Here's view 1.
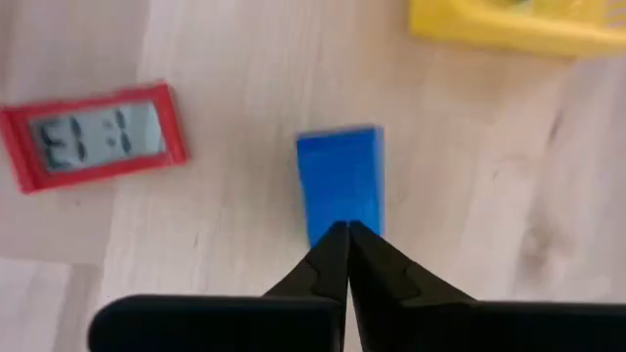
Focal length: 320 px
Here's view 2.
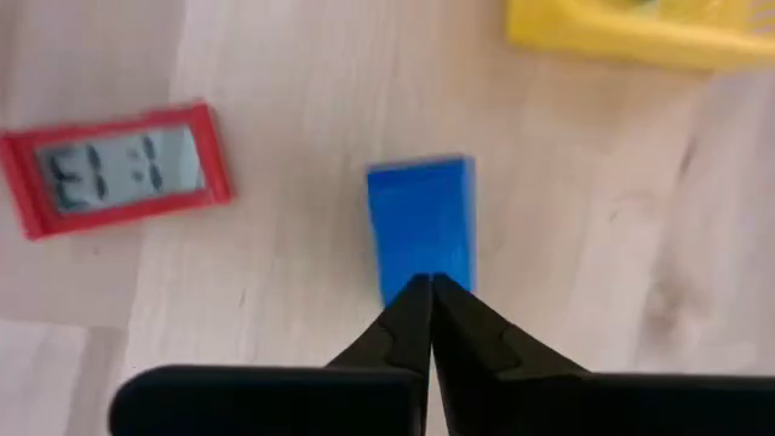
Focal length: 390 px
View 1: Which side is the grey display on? Left
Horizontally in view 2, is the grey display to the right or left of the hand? Left
